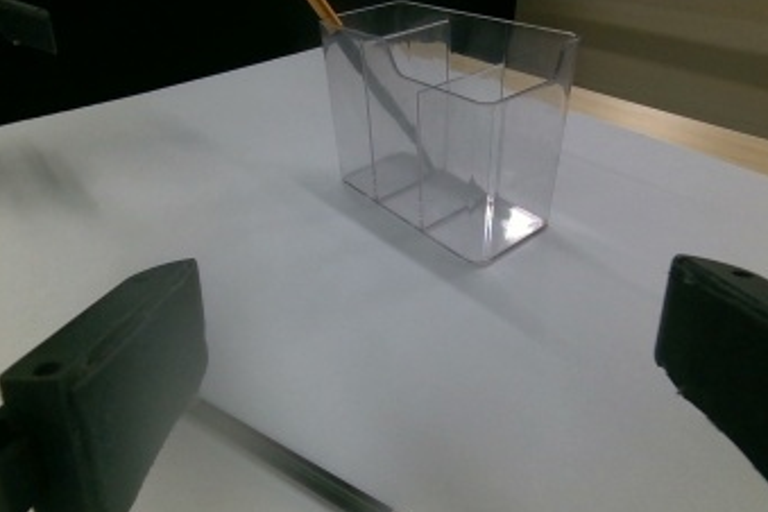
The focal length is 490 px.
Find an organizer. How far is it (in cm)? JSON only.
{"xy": [479, 139], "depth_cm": 20.6}
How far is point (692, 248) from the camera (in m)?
0.25
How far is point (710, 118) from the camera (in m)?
1.23
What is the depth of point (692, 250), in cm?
24.5
